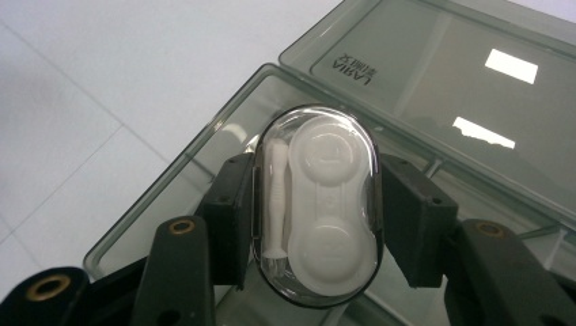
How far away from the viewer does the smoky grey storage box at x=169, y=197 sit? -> Roughly 17.8 cm from the viewpoint.
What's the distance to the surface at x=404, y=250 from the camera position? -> 7.6 cm from the camera.
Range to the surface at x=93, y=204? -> Somewhere near 18.2 cm.
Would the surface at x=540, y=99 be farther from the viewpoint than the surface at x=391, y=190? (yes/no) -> yes
